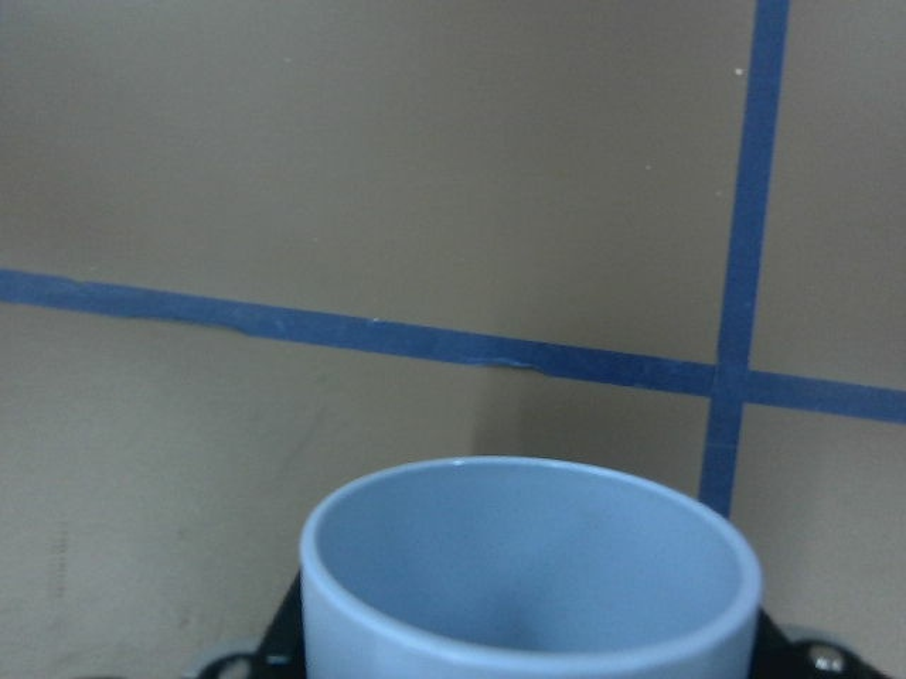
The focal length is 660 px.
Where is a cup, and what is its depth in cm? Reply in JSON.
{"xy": [463, 566], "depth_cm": 15.0}
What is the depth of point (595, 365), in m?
0.193
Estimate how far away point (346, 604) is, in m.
0.107
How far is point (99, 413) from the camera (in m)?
0.194
